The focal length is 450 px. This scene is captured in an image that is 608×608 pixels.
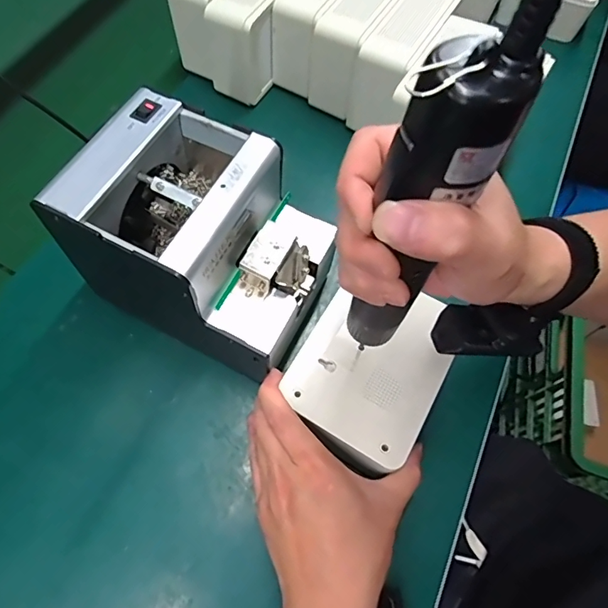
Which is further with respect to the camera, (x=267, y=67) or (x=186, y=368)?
(x=267, y=67)

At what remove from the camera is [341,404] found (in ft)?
1.105

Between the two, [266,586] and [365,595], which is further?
[266,586]

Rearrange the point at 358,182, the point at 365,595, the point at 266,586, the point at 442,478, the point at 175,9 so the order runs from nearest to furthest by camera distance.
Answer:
the point at 358,182, the point at 365,595, the point at 266,586, the point at 442,478, the point at 175,9

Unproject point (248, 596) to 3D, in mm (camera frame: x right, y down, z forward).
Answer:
(-41, 208, 328)

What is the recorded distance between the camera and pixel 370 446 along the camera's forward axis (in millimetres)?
324

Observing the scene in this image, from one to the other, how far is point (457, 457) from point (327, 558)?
14.8cm

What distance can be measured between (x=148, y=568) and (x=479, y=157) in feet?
1.133

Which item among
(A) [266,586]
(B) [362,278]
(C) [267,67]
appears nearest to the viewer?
(B) [362,278]

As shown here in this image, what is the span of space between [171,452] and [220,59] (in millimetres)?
404

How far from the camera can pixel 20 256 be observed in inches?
16.99

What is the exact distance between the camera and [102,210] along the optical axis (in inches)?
11.61

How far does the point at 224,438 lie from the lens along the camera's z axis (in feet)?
1.221

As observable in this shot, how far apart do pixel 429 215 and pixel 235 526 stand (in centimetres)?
28.3

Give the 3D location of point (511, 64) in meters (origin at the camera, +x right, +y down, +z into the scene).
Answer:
(0.064, -0.075, 0.146)

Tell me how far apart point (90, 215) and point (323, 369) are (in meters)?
0.198

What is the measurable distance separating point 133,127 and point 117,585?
1.083 feet

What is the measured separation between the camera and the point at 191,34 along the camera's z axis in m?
0.475

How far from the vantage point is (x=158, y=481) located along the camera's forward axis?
0.359 metres

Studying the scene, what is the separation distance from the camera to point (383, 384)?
344mm

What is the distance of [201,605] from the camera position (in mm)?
323

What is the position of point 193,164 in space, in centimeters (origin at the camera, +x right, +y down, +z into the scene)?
(-9.7, -12.1, 38.2)
